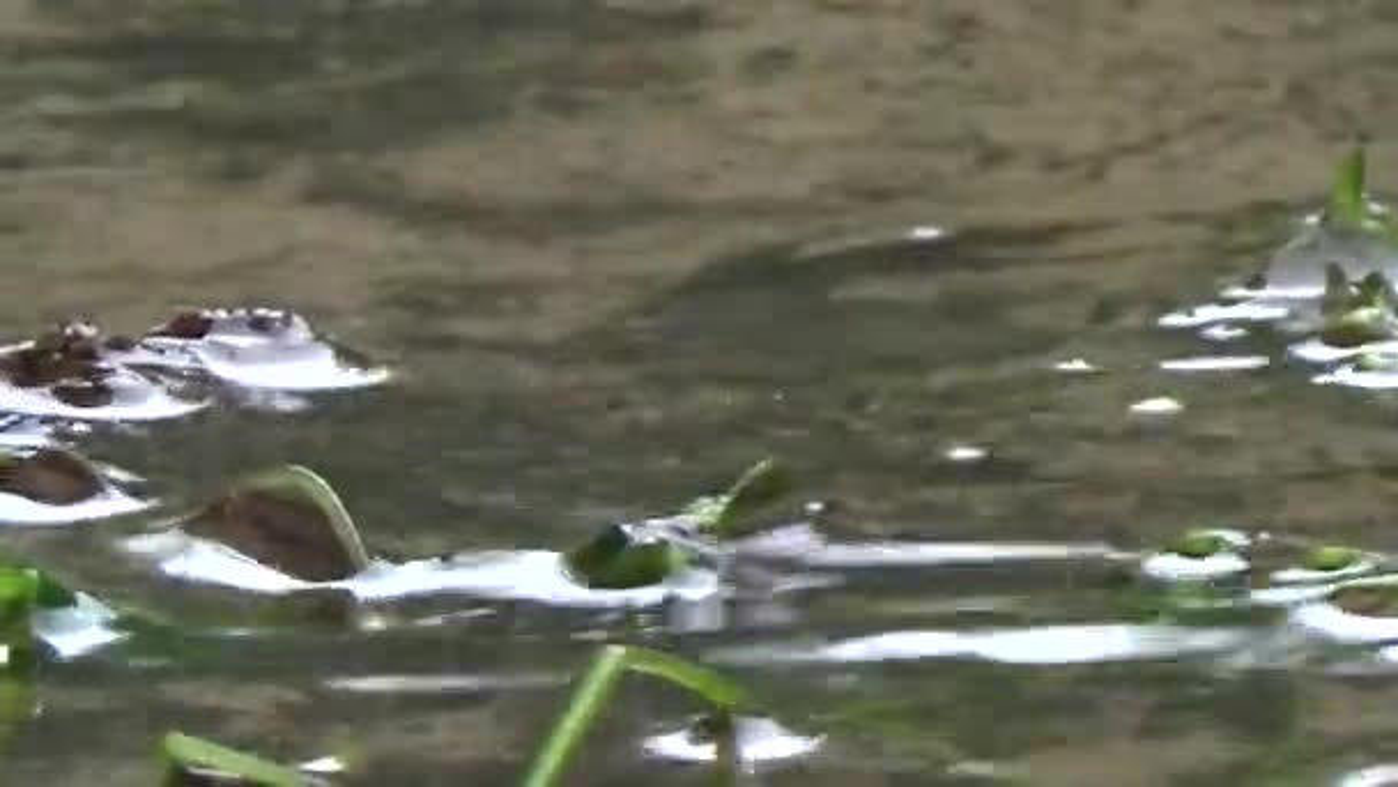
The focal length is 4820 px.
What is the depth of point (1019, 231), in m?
1.282
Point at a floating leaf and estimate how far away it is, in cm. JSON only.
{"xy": [286, 525], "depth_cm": 98.8}
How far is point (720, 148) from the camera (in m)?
1.390
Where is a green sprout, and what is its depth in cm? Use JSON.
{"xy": [674, 535], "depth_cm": 99.6}
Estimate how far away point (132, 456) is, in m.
1.083
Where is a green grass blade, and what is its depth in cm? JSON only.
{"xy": [686, 677], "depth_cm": 86.4}
